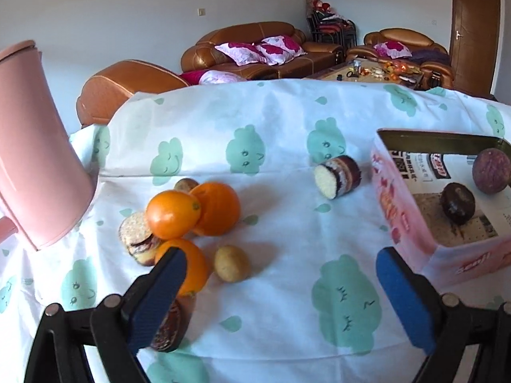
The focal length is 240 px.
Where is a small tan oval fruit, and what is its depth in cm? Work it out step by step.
Position in the image: (231, 262)
Endpoints: (213, 263), (250, 263)
Apparent span = 250 − 213 = 37 px
True span ≈ 2.4 cm
Distance = focal length × true span ÷ apparent span = 240 × 2.4 ÷ 37 = 15.6 cm
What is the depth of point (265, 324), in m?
0.130
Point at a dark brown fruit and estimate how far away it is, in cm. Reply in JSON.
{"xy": [456, 203], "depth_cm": 16.8}
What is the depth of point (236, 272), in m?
0.147
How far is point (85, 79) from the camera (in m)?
1.427
